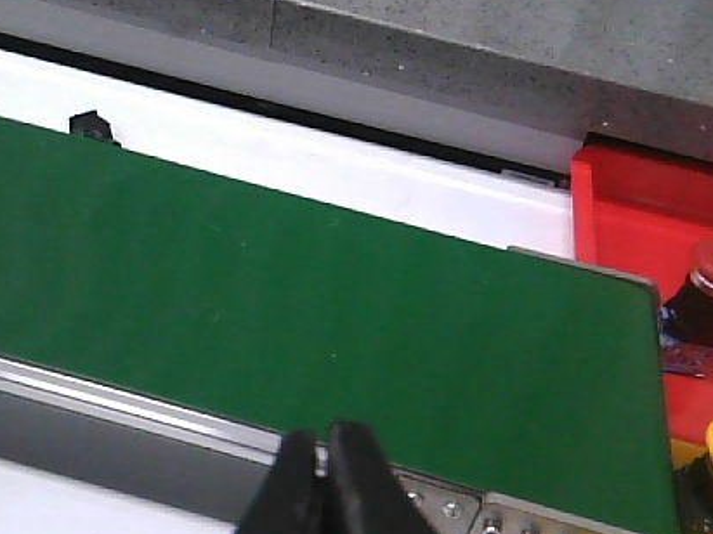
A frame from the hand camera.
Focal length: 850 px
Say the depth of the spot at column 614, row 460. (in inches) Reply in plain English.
The spot at column 614, row 460 lies at roughly 13.7 inches from the camera.
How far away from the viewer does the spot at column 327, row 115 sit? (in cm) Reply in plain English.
The depth of the spot at column 327, row 115 is 61.6 centimetres.
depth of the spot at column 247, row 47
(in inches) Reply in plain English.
The z-distance from the camera to the spot at column 247, row 47 is 22.9 inches.
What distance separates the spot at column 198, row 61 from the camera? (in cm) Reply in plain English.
The distance from the camera to the spot at column 198, row 61 is 60.4 centimetres.
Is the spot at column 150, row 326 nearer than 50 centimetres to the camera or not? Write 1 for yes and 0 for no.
1
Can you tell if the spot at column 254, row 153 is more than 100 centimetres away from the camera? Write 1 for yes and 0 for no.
0
